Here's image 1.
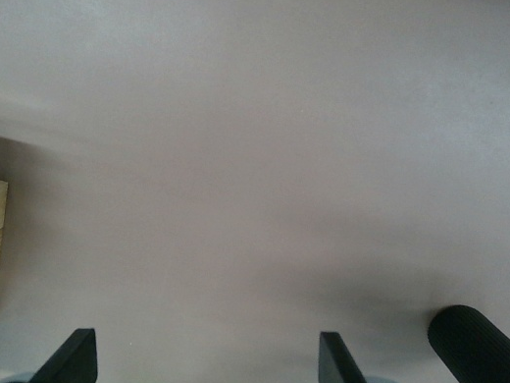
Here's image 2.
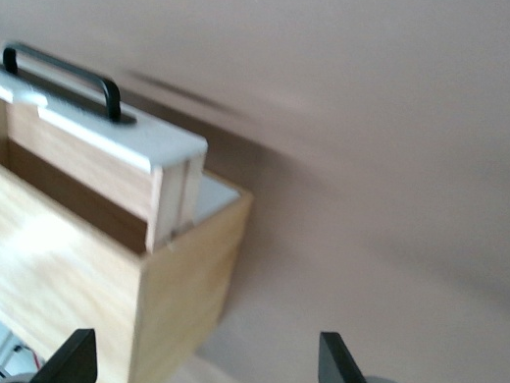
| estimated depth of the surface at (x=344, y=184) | 42.2 cm |
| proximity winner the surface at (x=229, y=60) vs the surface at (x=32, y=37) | the surface at (x=229, y=60) |
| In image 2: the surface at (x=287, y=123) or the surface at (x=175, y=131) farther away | the surface at (x=287, y=123) |
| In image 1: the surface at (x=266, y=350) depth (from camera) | 62.7 cm |
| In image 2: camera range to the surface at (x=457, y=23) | 32.8 cm |
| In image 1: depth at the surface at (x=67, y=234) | 57.4 cm |
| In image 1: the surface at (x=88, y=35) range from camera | 50.7 cm |
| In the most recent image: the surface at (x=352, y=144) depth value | 40.3 cm |
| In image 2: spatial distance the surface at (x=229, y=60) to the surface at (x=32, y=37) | 37.6 cm |
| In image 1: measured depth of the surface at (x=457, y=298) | 60.7 cm |
